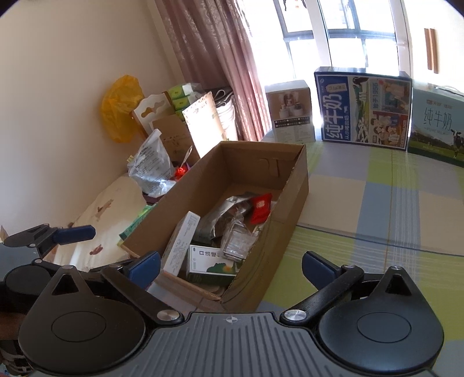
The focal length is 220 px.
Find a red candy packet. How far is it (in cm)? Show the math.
Pixel: (261, 203)
Edge pixels: (260, 223), (261, 195)
Size in the image = sqrt((261 - 260)**2 + (223 - 195)**2) = 28 px
True size ~ 5.8 cm
Distance from the camera = focal length * true size / size in the image = 220 * 5.8 / 28 = 45.6 cm
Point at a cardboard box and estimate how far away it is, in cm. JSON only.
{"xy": [234, 168], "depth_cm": 54.2}
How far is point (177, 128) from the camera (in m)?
1.14
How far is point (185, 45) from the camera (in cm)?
150.2
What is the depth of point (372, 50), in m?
1.75
